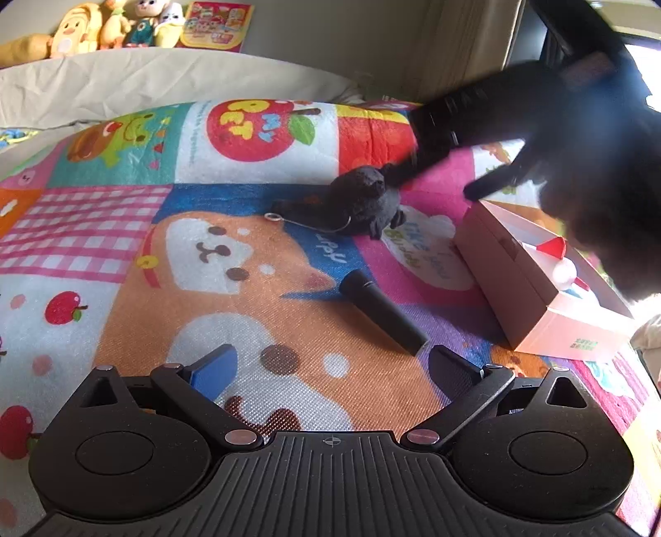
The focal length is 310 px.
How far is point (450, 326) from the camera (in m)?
0.237
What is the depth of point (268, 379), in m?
0.154
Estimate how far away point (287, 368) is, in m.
0.163
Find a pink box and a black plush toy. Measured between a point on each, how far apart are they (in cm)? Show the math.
Pink box: pixel (540, 319), depth ≈ 20.9 cm
Black plush toy: pixel (359, 204), depth ≈ 28.2 cm
Difference in the image plane ≈ 17.7 cm
Depth difference = 28.2 - 20.9 = 7.3 cm
Distance = √(difference in the image plane² + depth difference²) = √(17.7² + 7.3²) = 19.1 cm
